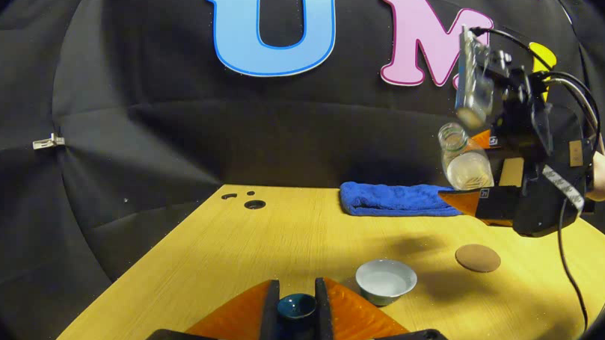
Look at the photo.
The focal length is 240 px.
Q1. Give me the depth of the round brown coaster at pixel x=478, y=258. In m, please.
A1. 0.326 meters

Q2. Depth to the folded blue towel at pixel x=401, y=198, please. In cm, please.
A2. 59.0 centimeters

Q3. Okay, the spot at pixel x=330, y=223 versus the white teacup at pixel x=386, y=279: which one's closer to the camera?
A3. the white teacup at pixel x=386, y=279

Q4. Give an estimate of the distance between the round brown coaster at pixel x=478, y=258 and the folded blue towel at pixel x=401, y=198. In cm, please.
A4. 28.9 centimeters

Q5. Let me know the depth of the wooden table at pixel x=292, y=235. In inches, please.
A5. 18.2 inches

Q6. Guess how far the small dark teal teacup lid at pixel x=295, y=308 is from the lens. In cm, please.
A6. 9.8 centimeters

